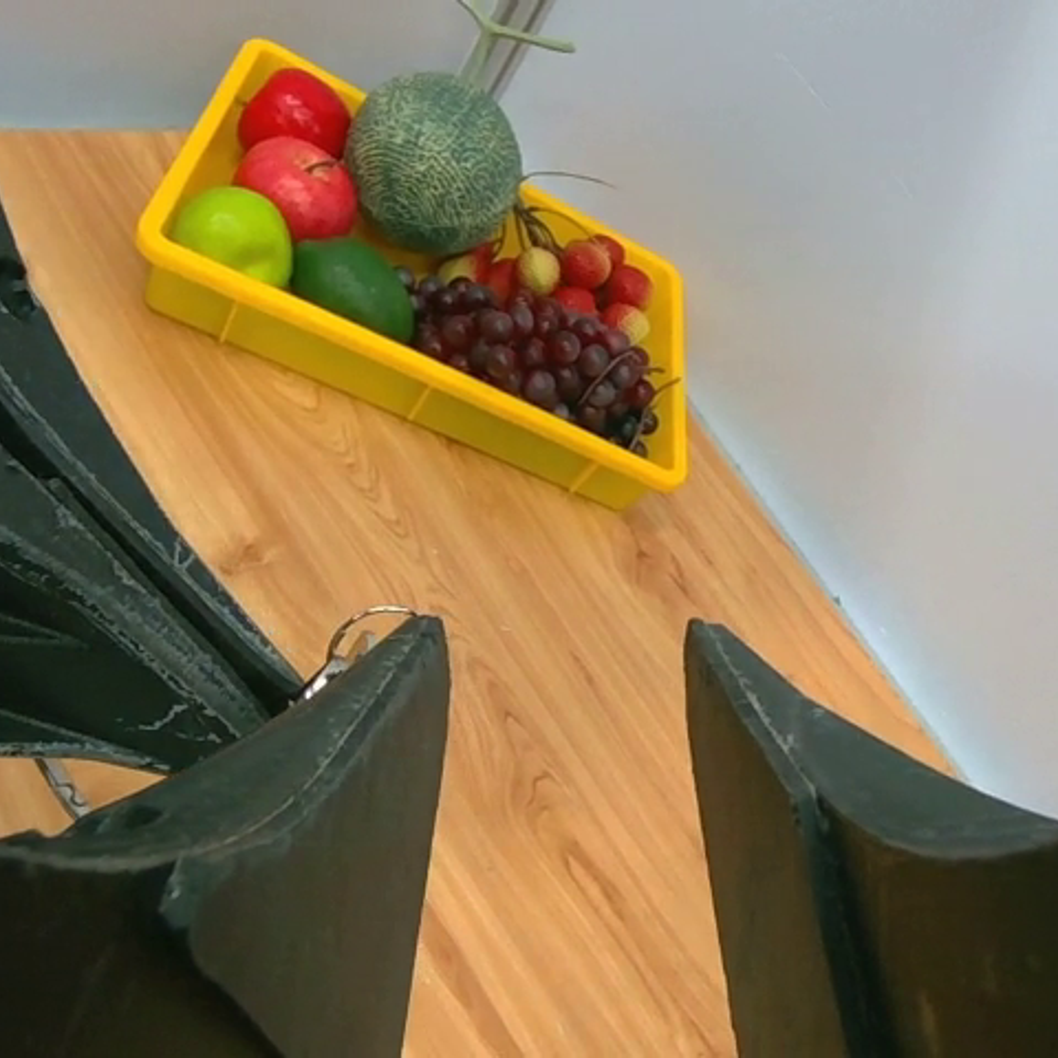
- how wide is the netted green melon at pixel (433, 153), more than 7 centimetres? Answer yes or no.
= yes
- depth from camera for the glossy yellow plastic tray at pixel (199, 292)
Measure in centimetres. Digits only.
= 54.6
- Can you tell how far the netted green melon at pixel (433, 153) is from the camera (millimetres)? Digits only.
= 606
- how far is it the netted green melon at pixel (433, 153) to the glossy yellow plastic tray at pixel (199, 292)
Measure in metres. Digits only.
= 0.174
